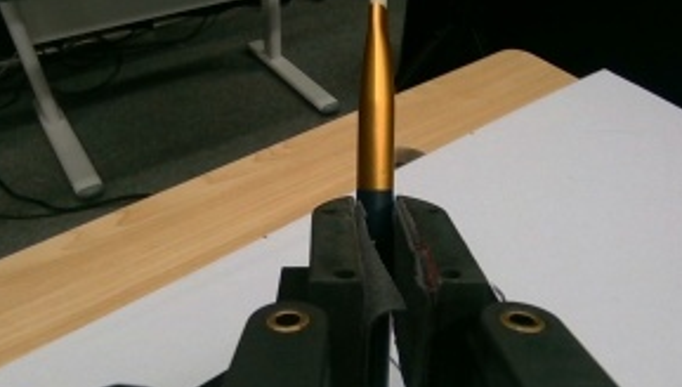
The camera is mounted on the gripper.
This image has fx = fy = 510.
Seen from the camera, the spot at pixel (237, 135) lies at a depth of 154 cm.
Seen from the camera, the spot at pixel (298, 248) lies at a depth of 34 cm.
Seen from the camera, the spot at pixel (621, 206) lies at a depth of 38 cm.
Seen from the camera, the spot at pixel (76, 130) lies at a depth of 151 cm.
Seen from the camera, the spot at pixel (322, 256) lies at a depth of 8 cm.
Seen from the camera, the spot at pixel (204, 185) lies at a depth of 40 cm.
